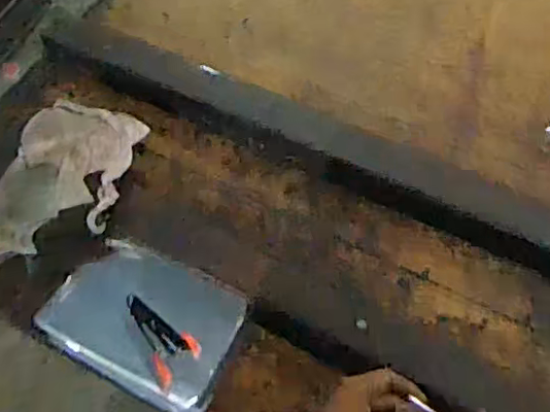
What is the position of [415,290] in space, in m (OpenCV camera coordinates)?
(0.159, 0.092, 0.703)

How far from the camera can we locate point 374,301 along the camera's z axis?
0.701 metres

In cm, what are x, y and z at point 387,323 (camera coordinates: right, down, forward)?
(12.3, 12.3, 68.5)

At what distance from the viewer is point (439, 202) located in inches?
29.46

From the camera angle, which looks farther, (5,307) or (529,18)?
(529,18)

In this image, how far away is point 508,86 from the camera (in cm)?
80.9

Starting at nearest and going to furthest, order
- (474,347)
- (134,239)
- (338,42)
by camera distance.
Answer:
(474,347)
(134,239)
(338,42)

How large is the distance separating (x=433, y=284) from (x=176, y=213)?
12.18 inches

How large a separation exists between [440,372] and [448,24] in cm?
48.9

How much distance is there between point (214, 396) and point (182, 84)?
399 millimetres

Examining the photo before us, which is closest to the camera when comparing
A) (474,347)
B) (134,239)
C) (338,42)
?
(474,347)

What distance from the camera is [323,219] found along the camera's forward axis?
2.467 feet

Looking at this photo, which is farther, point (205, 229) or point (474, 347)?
point (205, 229)

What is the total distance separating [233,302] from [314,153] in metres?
0.205

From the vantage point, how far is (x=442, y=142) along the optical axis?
0.770 metres

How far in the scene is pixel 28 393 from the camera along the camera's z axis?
1425mm

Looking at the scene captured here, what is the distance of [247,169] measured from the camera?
0.782 metres

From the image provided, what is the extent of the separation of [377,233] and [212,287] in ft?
0.656

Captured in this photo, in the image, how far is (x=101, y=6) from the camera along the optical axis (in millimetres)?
918

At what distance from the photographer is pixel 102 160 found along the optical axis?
2.374 ft

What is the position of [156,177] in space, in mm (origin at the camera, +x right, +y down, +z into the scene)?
(-145, -39, 779)

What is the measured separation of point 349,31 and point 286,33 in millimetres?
93
